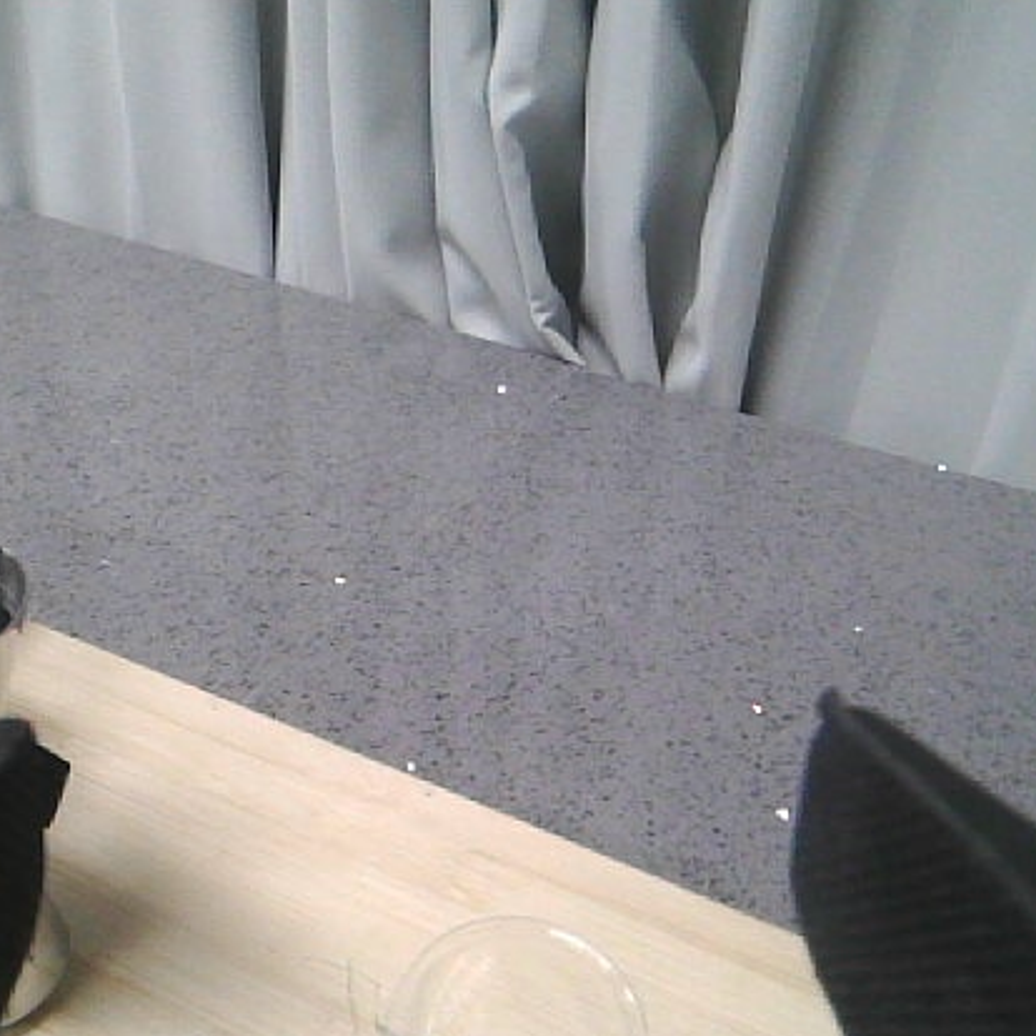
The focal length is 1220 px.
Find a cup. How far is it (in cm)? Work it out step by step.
Location: (511, 1004)
Edges: (389, 1004), (639, 1004)
Size in the image = 639 - 389 = 250 px
Real size: about 6.2 cm
Distance from the camera = focal length * real size / size in the image = 1220 * 6.2 / 250 = 30.3 cm
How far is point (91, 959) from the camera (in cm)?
31.7
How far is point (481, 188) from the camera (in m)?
0.628
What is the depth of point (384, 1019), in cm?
30.6
